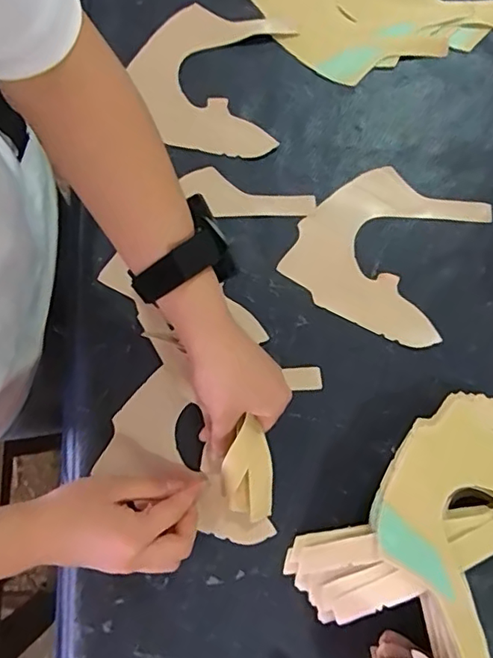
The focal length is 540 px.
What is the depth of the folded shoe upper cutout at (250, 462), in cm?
42.6
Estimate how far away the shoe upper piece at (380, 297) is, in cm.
49.1
